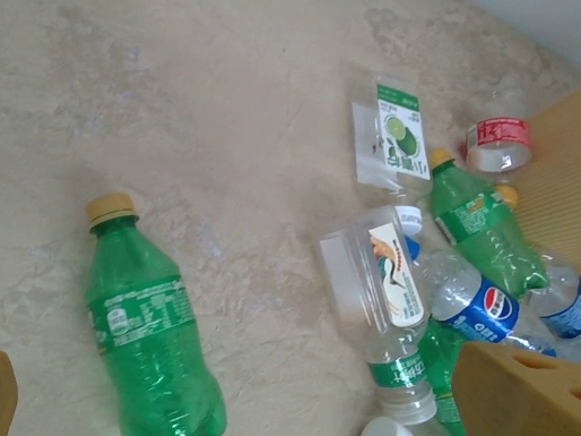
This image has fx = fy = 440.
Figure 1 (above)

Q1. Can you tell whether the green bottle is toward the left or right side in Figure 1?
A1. Left.

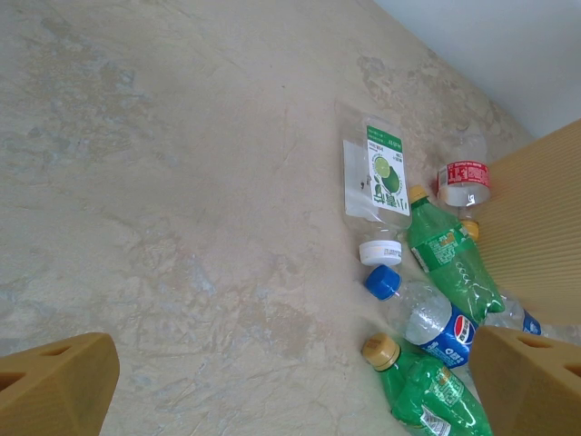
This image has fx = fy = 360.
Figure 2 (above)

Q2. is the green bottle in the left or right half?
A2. Right.

